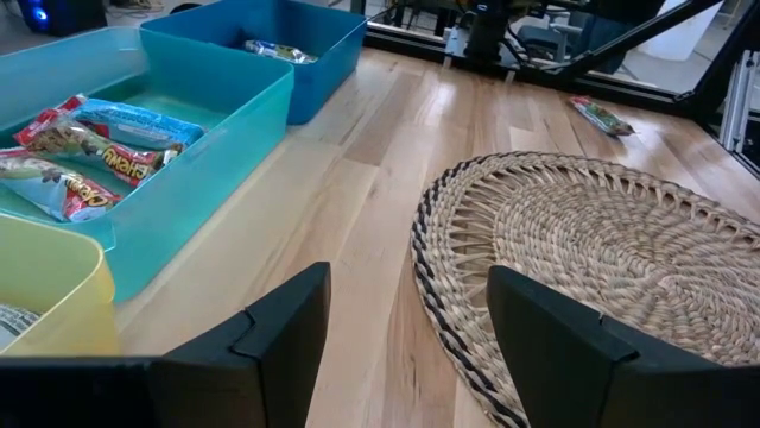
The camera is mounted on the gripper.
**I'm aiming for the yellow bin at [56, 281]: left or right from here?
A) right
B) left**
B

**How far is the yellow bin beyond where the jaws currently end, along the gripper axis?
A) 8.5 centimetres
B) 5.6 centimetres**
B

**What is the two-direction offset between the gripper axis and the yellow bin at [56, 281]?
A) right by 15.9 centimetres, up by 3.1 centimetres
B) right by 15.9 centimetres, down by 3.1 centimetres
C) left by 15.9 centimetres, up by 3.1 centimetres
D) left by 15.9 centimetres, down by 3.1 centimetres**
D

